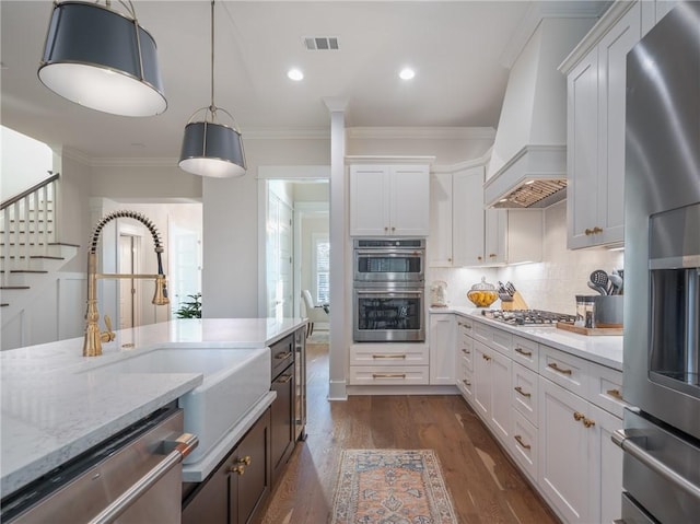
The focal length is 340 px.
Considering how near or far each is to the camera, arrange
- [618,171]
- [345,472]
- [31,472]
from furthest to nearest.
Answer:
[345,472] → [618,171] → [31,472]

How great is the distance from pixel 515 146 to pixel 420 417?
233 cm

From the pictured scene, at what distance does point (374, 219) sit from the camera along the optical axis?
11.9 ft

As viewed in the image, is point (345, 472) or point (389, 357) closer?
point (345, 472)

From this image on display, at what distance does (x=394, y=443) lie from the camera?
2549 millimetres

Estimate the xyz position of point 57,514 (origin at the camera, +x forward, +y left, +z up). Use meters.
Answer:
(0.53, 0.45, -0.39)

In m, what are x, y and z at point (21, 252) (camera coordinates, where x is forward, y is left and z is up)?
(4.46, 4.26, 0.13)

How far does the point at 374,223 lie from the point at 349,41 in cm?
165

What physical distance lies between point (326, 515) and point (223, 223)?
3.29 metres

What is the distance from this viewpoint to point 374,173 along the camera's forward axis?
11.9 feet

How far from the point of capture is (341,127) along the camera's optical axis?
3.50 metres

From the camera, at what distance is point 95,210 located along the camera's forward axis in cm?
504

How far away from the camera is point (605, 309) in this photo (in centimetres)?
185

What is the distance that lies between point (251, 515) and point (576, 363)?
5.10ft

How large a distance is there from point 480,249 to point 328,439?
7.68 ft

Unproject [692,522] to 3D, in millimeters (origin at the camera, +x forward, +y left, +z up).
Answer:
(766, -762, -579)

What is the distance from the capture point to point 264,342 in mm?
1690

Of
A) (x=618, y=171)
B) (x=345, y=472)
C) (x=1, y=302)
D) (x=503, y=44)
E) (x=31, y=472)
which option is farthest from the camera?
(x=1, y=302)

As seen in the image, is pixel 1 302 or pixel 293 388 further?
pixel 1 302

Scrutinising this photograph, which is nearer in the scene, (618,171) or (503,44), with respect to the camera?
(618,171)

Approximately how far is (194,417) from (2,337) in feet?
15.6

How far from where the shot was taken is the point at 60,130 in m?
4.13

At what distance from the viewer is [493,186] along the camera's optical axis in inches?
112
